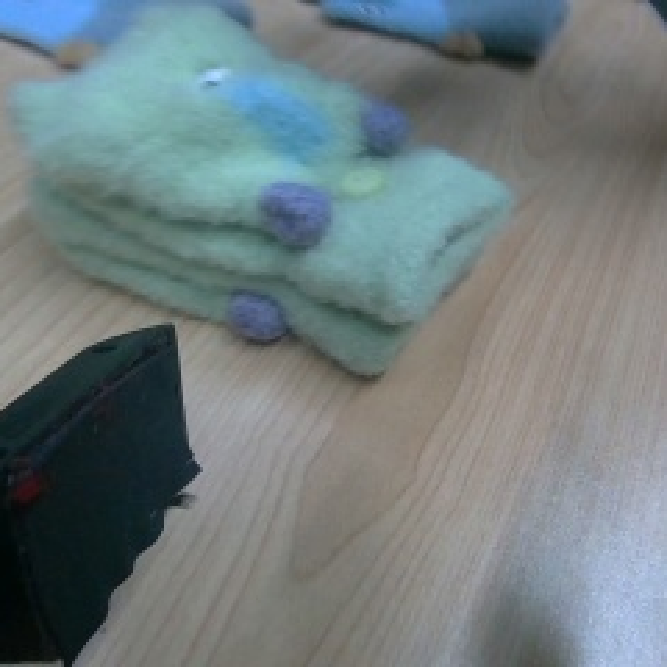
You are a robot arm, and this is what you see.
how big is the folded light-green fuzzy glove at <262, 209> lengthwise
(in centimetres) 10.3
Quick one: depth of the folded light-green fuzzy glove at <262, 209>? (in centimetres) 13.6
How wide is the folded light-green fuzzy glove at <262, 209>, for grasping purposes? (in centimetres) 7.0
